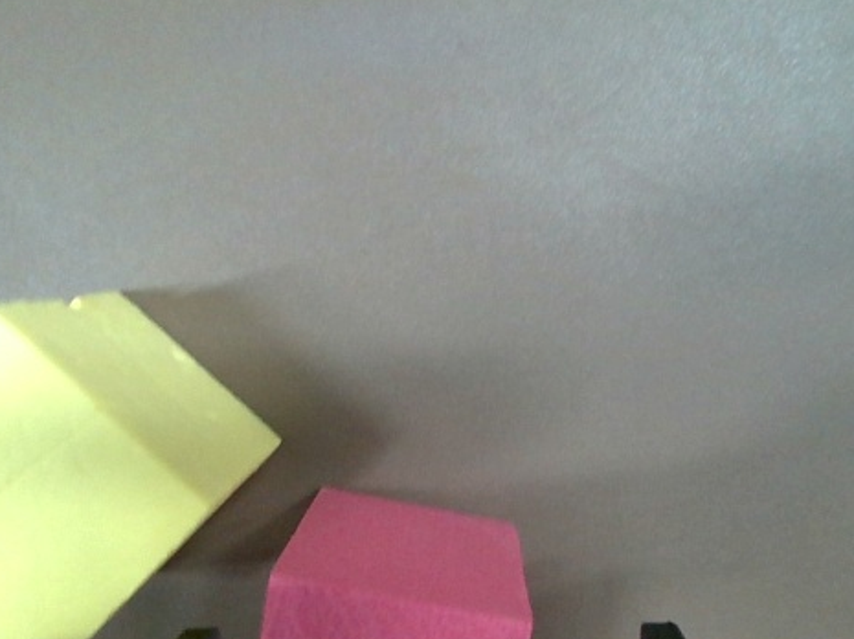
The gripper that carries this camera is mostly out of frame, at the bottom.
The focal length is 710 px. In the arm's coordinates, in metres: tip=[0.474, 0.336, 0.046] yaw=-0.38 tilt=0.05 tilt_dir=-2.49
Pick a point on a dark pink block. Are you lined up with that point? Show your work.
Dark pink block: at (395, 634)
Where the gripper would land: (432, 634)
Gap right in the image ≈ -0.008 m
Gap up in the image ≈ 0.003 m
Image right, in the arm's axes = (cos(yaw), sin(yaw)) = (cos(-0.38), sin(-0.38)) = (0.929, -0.371)
Image up, in the arm's axes = (-sin(yaw), cos(yaw)) = (0.371, 0.929)
Move = gap right · image right + gap up · image up = -0.008 · (0.929, -0.371) + 0.003 · (0.371, 0.929) = (-0.006, 0.006) m
Goal = tip + move = (0.474, 0.336) + (-0.006, 0.006) = (0.468, 0.342) m
Distance to move = √((-0.006)² + 0.006²) = 0.008 m
Lined up (within 0.02 m)? 0.008 < 0.02, so yes
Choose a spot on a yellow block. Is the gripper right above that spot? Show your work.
Yellow block: at (65, 445)
Where the gripper would land: (432, 634)
Gap right in the image ≈ -0.076 m
Gap up in the image ≈ 0.047 m
Image right, in the arm's axes = (cos(yaw), sin(yaw)) = (cos(-0.38), sin(-0.38)) = (0.929, -0.371)
Image up, in the arm's axes = (-sin(yaw), cos(yaw)) = (0.371, 0.929)
Move = gap right · image right + gap up · image up = -0.076 · (0.929, -0.371) + 0.047 · (0.371, 0.929) = (-0.053, 0.072) m
Goal = tip + move = (0.474, 0.336) + (-0.053, 0.072) = (0.421, 0.408) m
Distance to move = √((-0.053)² + 0.072²) = 0.089 m
Lined up (within 0.02 m)? 0.089 ≥ 0.02, so no
